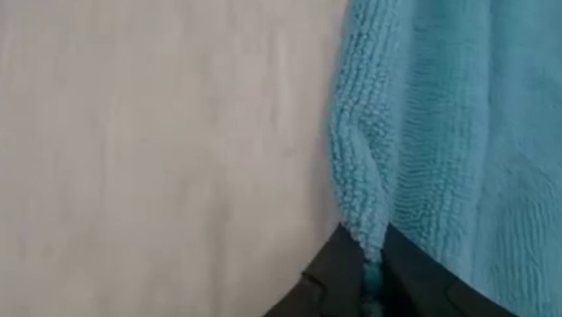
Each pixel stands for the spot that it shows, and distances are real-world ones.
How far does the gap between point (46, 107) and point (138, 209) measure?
48mm

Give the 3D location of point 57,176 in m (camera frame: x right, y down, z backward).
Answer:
(-0.071, 0.006, -0.144)

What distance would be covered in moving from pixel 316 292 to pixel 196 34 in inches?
4.65

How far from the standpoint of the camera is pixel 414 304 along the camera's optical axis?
6.4cm

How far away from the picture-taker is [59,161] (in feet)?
0.48

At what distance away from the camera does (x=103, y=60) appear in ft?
0.51

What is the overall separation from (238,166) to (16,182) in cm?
7.1

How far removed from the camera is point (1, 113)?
5.91 inches

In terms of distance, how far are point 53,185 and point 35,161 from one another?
0.033ft

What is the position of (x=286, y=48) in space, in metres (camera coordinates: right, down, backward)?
(0.002, -0.040, -0.156)

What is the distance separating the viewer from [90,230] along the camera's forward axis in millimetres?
140

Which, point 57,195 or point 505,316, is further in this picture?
point 57,195

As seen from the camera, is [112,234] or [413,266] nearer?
[413,266]

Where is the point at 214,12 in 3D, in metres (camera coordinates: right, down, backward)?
(-0.024, -0.054, -0.160)

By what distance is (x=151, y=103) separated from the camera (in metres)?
0.15

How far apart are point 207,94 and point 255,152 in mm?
27

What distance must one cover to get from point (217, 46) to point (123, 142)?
1.84 inches

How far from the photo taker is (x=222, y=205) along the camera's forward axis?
14.1 centimetres

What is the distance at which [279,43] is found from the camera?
15.7cm

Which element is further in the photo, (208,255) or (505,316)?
(208,255)

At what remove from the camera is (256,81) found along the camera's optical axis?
15.2 centimetres
